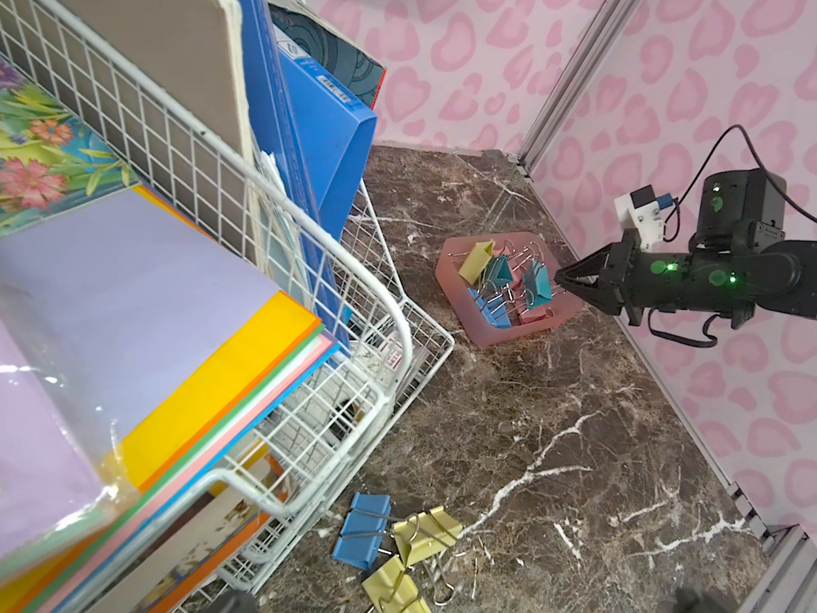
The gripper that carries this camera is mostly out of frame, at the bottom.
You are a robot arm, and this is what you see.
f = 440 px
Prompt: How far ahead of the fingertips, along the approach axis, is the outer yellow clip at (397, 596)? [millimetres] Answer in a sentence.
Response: Counting only the direction the gripper points, the outer yellow clip at (397, 596) is ahead of the jaw tips by 156 mm.

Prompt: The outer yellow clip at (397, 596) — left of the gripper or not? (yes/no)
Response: yes

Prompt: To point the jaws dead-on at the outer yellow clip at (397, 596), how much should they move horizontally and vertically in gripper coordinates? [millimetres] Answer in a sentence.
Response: The in-plane displacement from the gripper axis to the outer yellow clip at (397, 596) amounts to 49 mm to the left and 204 mm down.

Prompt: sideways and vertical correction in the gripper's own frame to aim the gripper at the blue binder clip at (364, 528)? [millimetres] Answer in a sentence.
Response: In gripper coordinates, pointing the fingers straight at the blue binder clip at (364, 528) calls for a shift of 78 mm to the left and 177 mm down.

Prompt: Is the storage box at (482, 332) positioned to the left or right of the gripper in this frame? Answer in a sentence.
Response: Relative to the end effector, the storage box at (482, 332) falls on the right.

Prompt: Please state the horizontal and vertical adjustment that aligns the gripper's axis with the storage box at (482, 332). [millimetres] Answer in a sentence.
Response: Aligning the claw with the storage box at (482, 332) in the tool frame takes 23 mm to the right and 114 mm down.

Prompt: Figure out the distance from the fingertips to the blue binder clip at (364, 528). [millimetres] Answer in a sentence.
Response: The separation between the fingertips and the blue binder clip at (364, 528) measures 272 mm.

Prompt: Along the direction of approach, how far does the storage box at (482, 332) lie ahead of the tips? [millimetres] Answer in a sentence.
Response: In the pointing direction, the distance still to close between the jaws and the storage box at (482, 332) is 412 mm.

